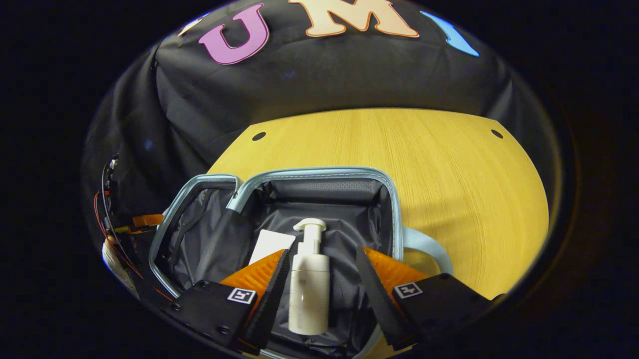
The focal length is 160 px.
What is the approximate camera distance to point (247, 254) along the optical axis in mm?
217

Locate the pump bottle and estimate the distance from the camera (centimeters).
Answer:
[310,291], 14.5 centimeters

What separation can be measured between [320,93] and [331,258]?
0.550 metres

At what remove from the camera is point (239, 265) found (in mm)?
196

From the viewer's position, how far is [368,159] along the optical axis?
0.330 m

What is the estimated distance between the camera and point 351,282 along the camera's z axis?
16.9 cm

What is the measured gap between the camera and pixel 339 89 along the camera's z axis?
1.481ft

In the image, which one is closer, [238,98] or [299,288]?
[299,288]

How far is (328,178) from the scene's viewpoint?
0.743 feet

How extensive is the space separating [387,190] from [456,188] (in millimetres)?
178

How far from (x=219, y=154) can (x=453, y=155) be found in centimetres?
96.5

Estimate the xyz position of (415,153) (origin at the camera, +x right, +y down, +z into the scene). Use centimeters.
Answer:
(21.8, -7.9, 31.1)

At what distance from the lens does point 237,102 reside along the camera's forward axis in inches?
19.87

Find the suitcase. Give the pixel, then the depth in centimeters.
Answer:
[319, 172], 22.7 centimeters

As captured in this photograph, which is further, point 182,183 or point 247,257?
point 182,183

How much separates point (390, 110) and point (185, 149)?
0.930 m

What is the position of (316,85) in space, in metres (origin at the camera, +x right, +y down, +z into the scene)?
(-0.011, -0.380, 0.447)

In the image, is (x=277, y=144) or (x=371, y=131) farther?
(x=277, y=144)

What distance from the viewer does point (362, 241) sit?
8.03 inches
